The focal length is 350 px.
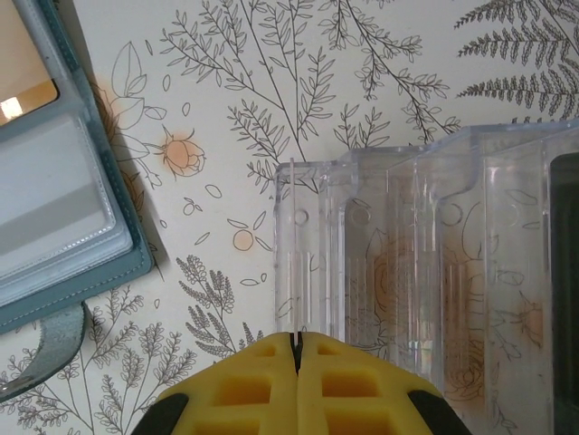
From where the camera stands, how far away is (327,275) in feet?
0.502

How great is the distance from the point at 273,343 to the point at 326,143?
0.319 feet

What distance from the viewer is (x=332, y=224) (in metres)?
0.154

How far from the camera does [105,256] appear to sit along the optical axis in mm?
150

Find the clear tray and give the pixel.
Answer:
(434,246)

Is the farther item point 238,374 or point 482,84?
point 482,84

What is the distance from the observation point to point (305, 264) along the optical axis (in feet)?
0.507

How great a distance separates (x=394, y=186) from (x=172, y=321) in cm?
11.5

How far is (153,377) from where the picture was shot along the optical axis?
15.9 cm

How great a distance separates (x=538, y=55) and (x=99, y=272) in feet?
0.692

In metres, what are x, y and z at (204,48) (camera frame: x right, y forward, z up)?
(-0.040, 0.160, 0.077)

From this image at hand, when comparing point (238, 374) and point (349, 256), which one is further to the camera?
point (349, 256)

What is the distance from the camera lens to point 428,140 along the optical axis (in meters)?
0.152

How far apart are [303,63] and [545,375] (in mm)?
167

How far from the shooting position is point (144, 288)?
0.160 metres

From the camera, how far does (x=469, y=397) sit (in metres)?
0.147

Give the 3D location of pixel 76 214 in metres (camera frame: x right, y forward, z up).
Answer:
(-0.093, 0.151, 0.001)
